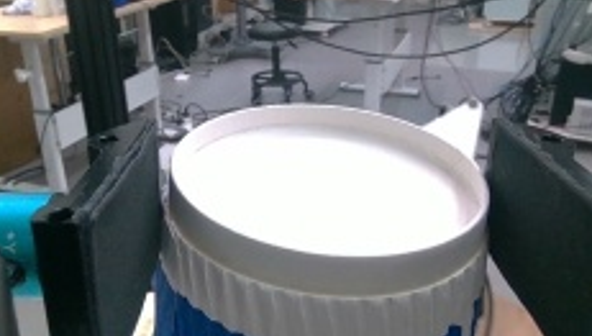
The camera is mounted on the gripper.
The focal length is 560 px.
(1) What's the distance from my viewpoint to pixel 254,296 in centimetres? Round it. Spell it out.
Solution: Eight centimetres.
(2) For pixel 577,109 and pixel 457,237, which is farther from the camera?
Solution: Pixel 577,109.
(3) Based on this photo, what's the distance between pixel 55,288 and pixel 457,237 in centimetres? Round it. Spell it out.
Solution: Six centimetres.
